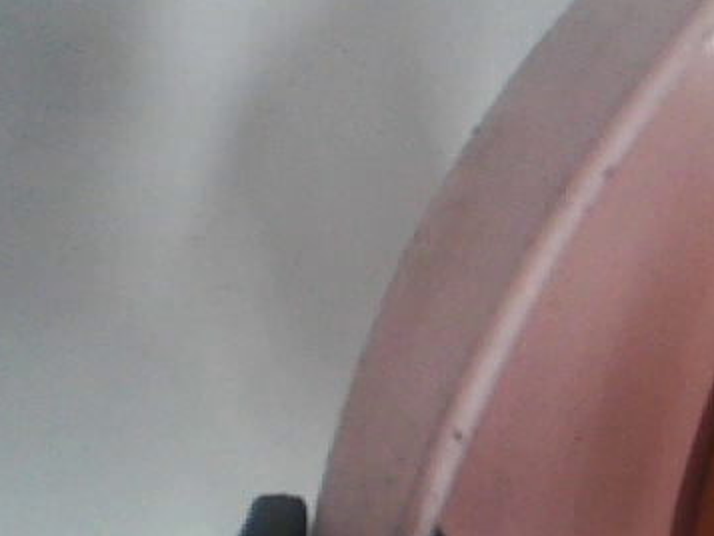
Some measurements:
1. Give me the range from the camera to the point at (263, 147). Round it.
About 20 cm.
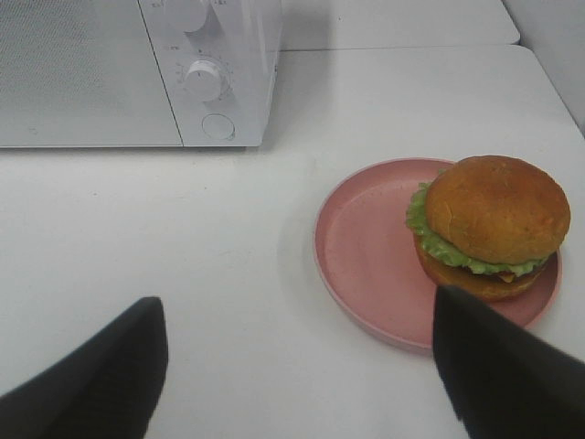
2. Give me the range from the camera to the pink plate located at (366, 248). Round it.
About 43 cm.
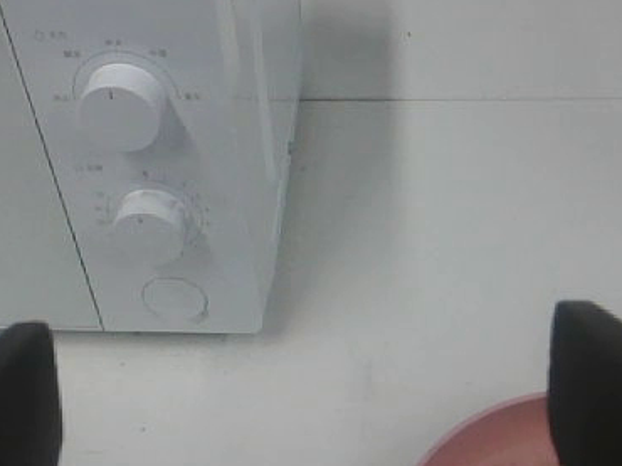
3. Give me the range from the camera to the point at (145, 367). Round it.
About 48 cm.
